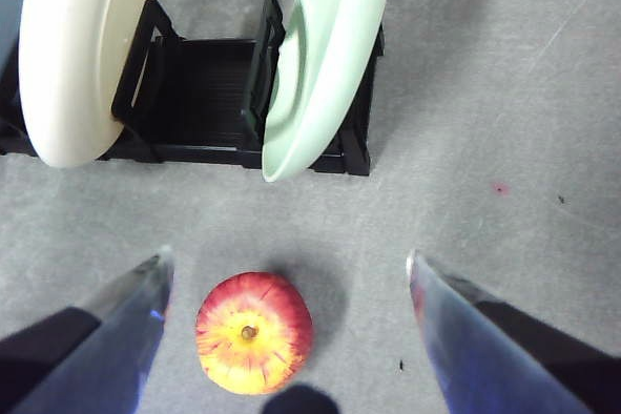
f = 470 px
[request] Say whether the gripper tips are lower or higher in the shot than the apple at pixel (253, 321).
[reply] Higher
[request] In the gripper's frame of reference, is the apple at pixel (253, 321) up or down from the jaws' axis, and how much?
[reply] Down by 0.112 meters
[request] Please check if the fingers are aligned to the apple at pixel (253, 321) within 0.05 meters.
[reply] No
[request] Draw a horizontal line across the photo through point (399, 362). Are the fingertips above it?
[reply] Yes
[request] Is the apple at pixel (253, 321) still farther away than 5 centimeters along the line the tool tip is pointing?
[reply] Yes
